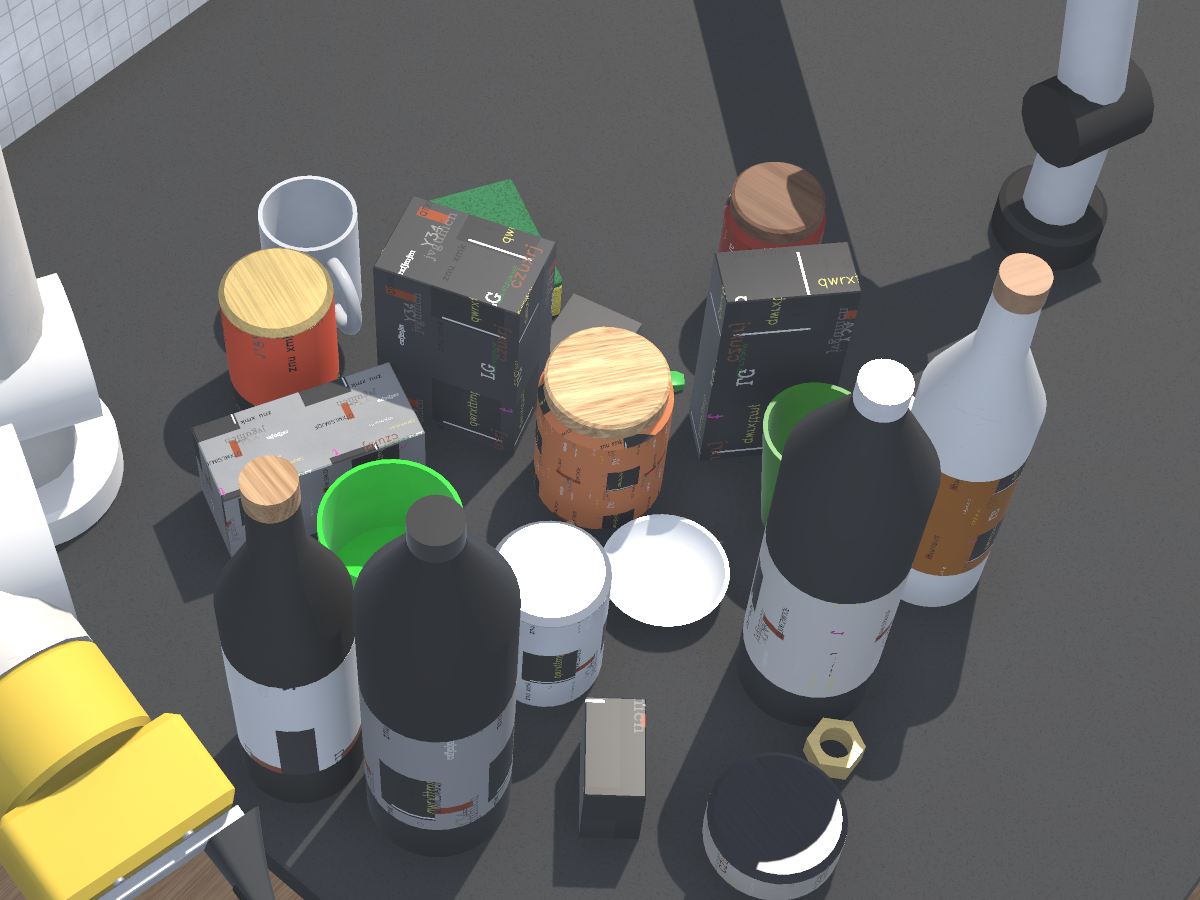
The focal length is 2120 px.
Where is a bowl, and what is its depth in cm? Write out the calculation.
Pixel: (666, 570)
Opposite edges: (661, 514), (675, 625)
Apparent size = √((675 - 661)² + (625 - 514)²) = 112 px
True size ≈ 7.6 cm
Depth = focal length × true size / apparent size = 2120 × 7.6 / 112 = 143.9 cm
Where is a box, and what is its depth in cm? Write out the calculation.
Pixel: (768, 338)
Opposite edges: (701, 339), (843, 362)
Apparent size = √((843 - 701)² + (362 - 339)²) = 144 px
True size ≈ 9.3 cm
Depth = focal length × true size / apparent size = 2120 × 9.3 / 144 = 136.9 cm
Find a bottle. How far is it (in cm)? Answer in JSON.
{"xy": [979, 432], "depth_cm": 123.6}
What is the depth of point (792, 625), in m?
1.25
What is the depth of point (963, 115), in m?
1.65
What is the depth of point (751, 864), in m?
1.25
